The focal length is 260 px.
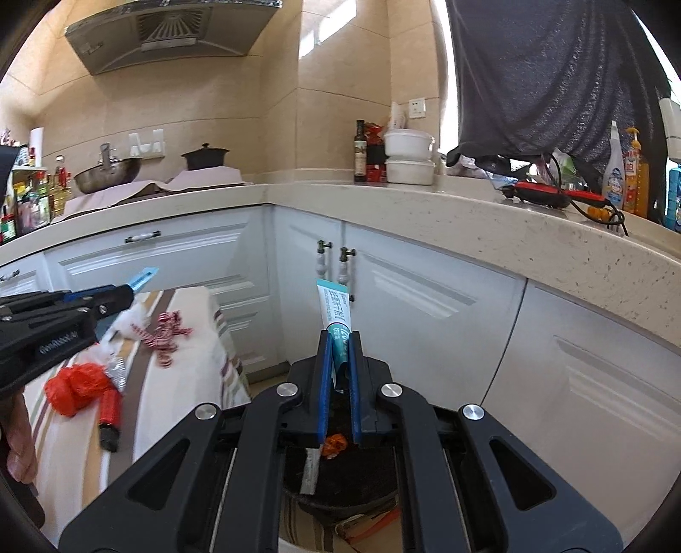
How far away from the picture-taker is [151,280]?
65.3cm

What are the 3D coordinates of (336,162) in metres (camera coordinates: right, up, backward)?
(-0.019, 0.433, -0.947)

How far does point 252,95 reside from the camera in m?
1.08

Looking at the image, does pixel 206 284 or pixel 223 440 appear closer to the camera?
pixel 223 440

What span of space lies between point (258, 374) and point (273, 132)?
3.411 feet

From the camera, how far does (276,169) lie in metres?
1.02

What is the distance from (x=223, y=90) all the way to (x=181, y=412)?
4.625 feet

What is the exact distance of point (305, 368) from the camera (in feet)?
0.32

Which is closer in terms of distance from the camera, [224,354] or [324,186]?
[224,354]

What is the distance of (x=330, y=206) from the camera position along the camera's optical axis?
18.62 inches

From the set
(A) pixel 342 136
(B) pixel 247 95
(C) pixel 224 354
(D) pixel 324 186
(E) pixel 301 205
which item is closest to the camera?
(C) pixel 224 354

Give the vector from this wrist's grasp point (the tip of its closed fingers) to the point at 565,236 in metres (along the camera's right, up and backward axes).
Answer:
(0.187, 0.068, -0.029)

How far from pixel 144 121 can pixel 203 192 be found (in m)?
0.76

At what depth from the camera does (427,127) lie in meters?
0.87

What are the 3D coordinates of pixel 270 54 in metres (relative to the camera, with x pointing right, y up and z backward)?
(-0.348, 1.091, -0.919)

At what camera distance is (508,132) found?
649mm

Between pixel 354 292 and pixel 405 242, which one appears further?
pixel 354 292

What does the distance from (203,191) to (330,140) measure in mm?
514

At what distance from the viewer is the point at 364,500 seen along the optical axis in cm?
31.4

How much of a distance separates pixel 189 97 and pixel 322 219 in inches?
43.27

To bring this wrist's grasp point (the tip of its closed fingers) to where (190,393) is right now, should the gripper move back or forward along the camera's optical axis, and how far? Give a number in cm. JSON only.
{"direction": "forward", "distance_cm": 9.0}

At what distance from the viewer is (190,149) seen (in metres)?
1.02

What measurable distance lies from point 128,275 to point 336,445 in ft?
2.41

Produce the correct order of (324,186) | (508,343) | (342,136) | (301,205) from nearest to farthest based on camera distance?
(508,343) < (324,186) < (301,205) < (342,136)

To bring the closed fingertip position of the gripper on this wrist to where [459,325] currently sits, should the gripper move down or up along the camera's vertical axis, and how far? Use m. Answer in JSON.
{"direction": "down", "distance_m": 0.030}

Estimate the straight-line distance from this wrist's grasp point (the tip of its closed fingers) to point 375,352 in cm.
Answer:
38.4

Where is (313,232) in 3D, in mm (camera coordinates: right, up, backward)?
(-65, 99, -608)
